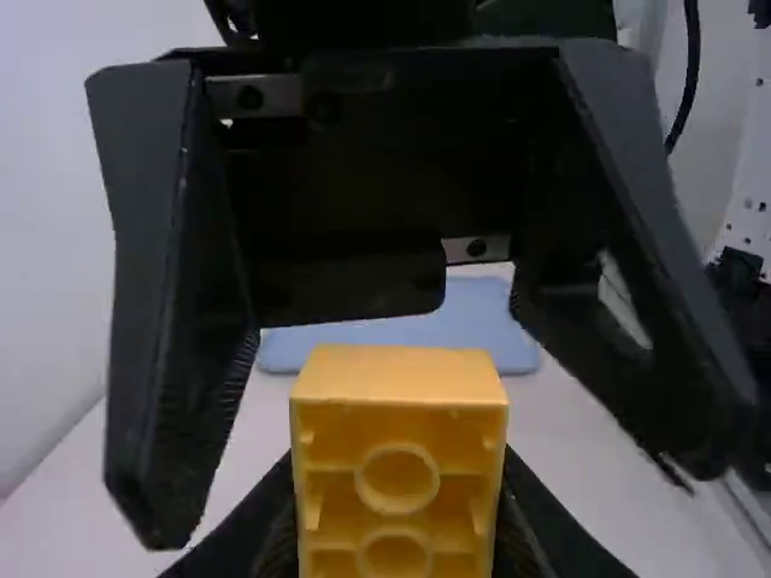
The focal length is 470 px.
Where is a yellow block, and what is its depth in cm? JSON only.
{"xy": [399, 391], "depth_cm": 7.5}
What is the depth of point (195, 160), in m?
0.08
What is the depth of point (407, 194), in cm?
11.9
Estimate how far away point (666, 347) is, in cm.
6.6
